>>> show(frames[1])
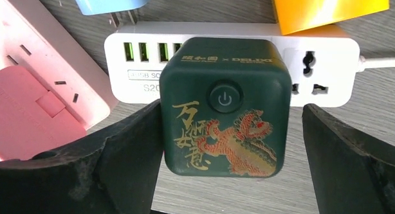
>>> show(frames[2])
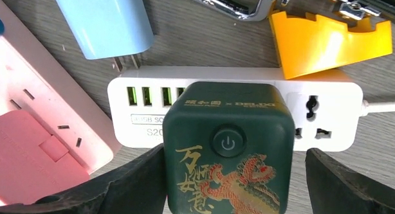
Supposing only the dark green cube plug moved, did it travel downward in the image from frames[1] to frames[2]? Yes
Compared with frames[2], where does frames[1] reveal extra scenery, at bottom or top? Bottom
